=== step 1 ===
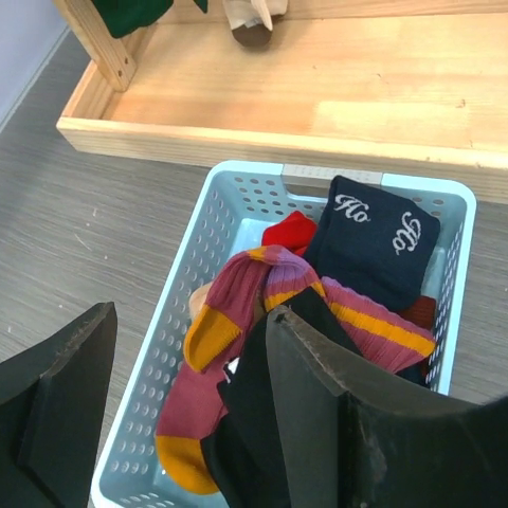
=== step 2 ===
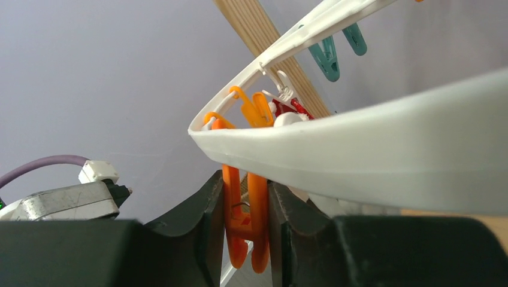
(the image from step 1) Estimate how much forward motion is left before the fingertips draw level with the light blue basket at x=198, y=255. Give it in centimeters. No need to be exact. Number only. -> 18
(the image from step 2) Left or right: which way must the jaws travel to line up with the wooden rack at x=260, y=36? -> right
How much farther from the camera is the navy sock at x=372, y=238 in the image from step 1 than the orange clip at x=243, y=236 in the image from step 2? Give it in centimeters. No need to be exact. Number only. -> 20
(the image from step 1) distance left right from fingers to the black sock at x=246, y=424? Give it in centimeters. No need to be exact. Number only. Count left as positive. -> -4
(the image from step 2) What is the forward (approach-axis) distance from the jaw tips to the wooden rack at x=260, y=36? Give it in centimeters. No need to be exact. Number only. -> 25
